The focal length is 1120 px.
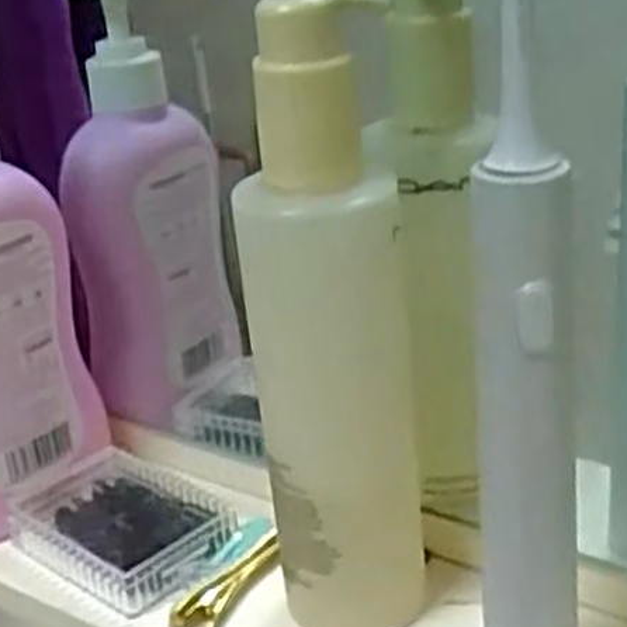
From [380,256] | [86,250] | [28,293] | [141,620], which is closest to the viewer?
[380,256]

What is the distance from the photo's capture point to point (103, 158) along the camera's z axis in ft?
1.52

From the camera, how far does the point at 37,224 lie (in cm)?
42.0

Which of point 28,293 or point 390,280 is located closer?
point 390,280

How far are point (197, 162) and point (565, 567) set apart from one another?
26.3 centimetres

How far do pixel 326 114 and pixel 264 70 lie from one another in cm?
2.0

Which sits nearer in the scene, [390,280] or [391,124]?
[390,280]

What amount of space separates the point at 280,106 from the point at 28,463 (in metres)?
0.20

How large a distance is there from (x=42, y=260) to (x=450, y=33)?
175mm

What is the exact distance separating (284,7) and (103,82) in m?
0.19

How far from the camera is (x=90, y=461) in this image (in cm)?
45.4

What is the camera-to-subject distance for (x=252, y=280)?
322 mm

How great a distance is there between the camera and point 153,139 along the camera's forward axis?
471 mm

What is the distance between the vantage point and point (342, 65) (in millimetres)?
307

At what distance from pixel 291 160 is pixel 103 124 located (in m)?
0.17

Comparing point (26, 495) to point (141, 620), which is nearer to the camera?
point (141, 620)

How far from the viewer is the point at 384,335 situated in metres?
0.34

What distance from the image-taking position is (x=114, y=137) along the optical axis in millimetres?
468

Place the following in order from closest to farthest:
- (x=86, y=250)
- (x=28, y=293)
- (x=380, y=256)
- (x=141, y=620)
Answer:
(x=380, y=256)
(x=141, y=620)
(x=28, y=293)
(x=86, y=250)

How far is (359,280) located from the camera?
324mm

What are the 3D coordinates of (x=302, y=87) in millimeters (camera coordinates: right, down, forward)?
(-3, -61, 304)

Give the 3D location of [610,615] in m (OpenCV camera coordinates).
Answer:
(0.095, 0.096, 0.357)

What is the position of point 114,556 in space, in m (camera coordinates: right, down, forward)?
(-0.069, 0.084, 0.390)
